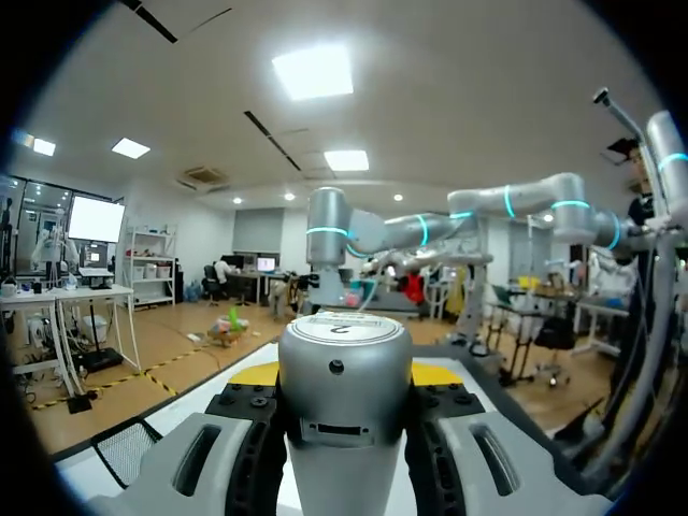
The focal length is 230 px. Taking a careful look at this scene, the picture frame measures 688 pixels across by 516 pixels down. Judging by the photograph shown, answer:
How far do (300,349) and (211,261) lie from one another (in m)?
5.761

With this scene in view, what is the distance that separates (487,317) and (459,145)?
2996 millimetres

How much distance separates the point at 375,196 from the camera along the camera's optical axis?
4471 millimetres

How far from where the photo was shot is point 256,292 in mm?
4839

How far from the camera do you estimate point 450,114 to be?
1830 mm

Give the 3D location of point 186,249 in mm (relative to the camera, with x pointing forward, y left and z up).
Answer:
(4167, 3653, 354)

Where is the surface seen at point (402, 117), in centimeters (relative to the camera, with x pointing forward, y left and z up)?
(205.0, -57.8, 160.8)

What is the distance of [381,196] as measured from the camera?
175.51 inches

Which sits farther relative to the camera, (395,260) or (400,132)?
(400,132)

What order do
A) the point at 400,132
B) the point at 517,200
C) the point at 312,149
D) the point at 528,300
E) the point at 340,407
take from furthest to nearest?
the point at 528,300 > the point at 312,149 > the point at 400,132 > the point at 517,200 > the point at 340,407

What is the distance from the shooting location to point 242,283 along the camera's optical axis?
15.595 ft

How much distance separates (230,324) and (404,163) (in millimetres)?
3266

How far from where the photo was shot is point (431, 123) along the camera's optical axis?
205.8 centimetres

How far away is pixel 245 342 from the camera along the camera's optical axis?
2.537m

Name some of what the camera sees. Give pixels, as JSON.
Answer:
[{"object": "mesh basket", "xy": [127, 449]}]

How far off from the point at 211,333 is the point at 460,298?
4261 millimetres

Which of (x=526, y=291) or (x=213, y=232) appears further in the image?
(x=213, y=232)

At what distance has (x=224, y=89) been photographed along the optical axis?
1455mm
